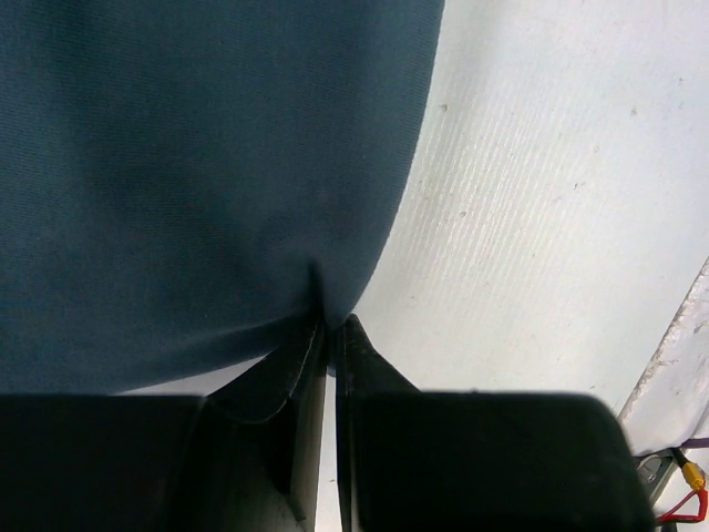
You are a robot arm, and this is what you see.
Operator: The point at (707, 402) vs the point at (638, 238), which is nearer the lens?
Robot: the point at (638, 238)
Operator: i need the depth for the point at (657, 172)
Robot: 19.0 cm
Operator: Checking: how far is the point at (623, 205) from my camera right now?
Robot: 19.1 cm
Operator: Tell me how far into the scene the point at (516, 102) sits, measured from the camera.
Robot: 14.9 cm
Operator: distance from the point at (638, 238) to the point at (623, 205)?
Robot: 2.6 cm
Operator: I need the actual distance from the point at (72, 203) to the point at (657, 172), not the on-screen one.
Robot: 22.6 cm
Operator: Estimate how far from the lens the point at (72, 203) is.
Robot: 11.7 cm
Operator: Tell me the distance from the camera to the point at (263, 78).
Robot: 12.0 cm
